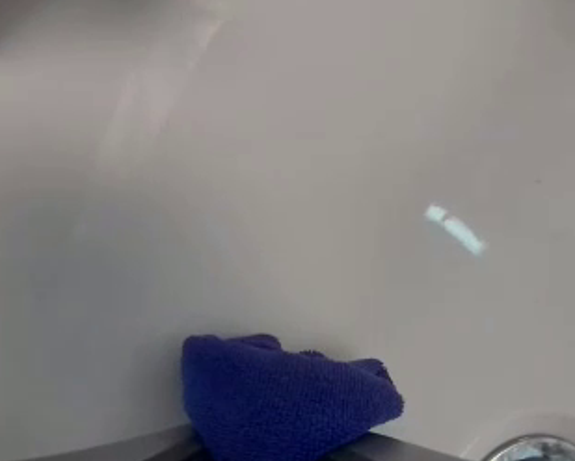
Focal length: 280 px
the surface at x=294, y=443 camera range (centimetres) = 6.4
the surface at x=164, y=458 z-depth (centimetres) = 5.7
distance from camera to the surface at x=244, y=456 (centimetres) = 6.4
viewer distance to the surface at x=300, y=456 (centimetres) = 6.3
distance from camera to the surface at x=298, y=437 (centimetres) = 6.4
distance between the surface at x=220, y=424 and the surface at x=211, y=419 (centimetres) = 0.4
